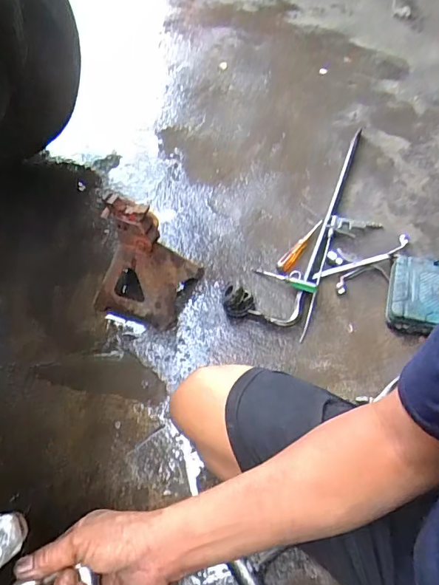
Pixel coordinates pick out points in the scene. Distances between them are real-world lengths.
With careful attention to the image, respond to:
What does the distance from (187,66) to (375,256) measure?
103.7cm

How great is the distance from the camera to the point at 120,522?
1.308 feet

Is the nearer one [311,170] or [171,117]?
[311,170]

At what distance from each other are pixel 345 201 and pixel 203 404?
0.776 meters

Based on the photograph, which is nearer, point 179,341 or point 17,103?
point 179,341

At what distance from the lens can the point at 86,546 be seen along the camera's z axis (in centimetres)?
38.5

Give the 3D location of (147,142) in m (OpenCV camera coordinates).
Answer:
(-0.216, -0.452, 1.367)

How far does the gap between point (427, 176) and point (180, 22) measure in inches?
46.77

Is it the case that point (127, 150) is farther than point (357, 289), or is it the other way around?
point (127, 150)

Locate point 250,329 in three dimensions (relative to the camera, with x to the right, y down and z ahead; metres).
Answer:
(0.068, 0.080, 0.992)

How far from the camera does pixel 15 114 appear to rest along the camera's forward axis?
4.183 ft

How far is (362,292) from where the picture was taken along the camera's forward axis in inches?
40.27

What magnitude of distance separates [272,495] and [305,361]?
22.29 inches

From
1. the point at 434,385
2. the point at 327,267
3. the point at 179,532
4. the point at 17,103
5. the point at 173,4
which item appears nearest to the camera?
the point at 434,385

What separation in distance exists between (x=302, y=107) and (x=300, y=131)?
10.6 cm

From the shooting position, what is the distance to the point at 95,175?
4.264ft

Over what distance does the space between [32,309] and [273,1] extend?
163.7 centimetres

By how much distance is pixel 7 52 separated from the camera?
3.371 feet

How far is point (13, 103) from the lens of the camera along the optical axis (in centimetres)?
123.3

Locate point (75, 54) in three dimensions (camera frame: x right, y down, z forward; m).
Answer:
(-0.343, -0.566, 1.080)

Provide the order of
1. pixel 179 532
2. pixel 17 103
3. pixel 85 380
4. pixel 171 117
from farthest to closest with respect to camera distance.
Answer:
pixel 171 117
pixel 17 103
pixel 85 380
pixel 179 532

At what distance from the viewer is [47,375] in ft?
3.136

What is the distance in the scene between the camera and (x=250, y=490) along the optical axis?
1.326ft
